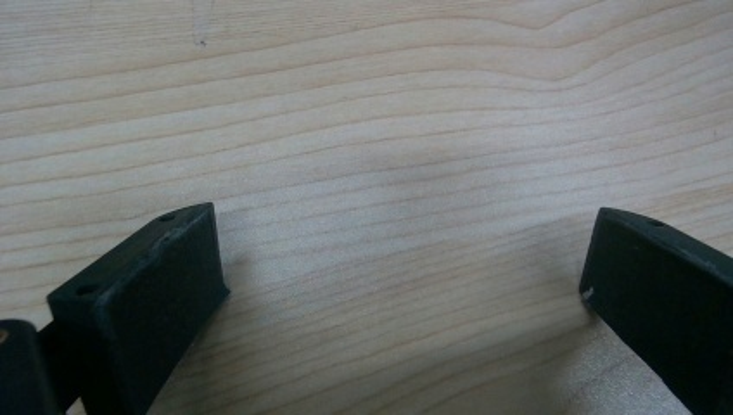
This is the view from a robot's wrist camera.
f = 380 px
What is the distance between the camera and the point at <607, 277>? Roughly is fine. Roughly 3 in from the viewpoint.
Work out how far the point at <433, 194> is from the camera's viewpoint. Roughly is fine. The camera is 4 in from the point at <433, 194>.
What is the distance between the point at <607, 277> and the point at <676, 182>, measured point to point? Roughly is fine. Looks like 2 in.
